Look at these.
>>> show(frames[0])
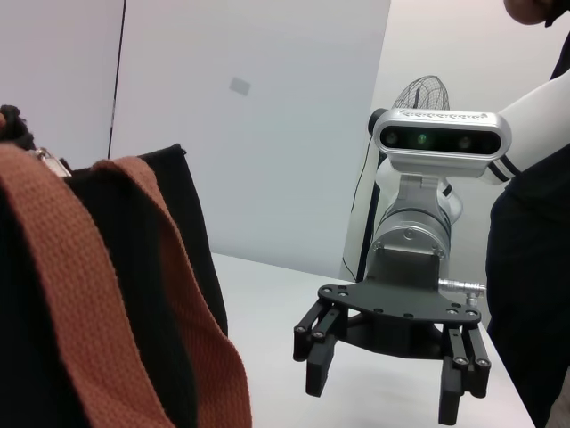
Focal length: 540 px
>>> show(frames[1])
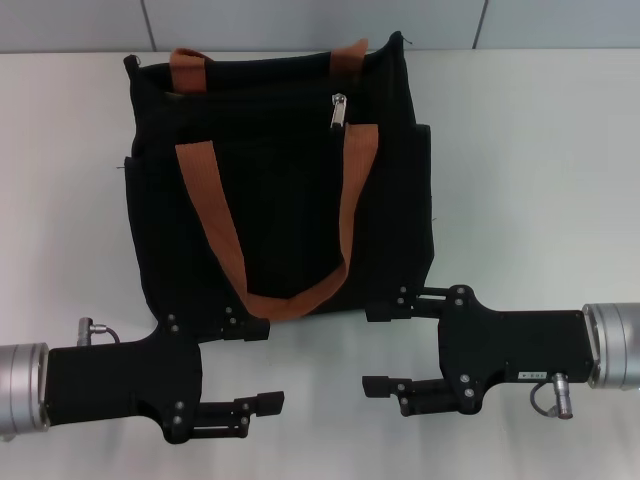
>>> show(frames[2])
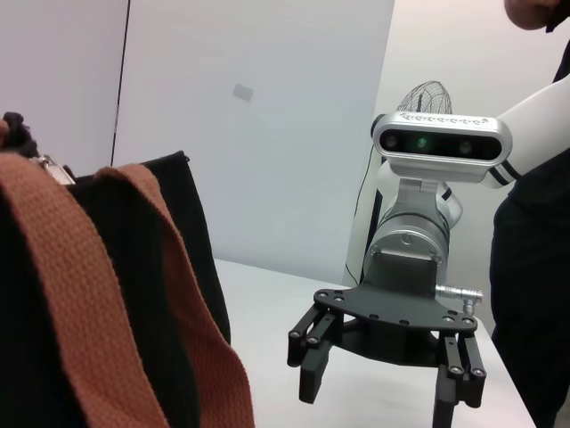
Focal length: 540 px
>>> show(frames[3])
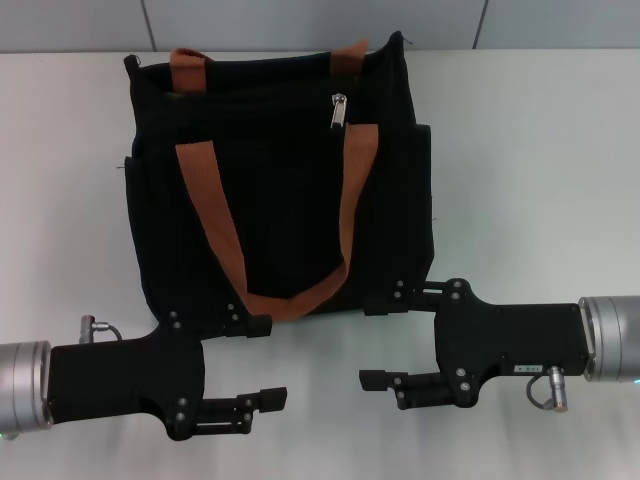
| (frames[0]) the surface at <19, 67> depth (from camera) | 63.6 cm |
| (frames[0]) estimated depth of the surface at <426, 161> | 41.5 cm |
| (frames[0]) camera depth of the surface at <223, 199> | 84.3 cm |
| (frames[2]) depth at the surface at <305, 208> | 83.4 cm |
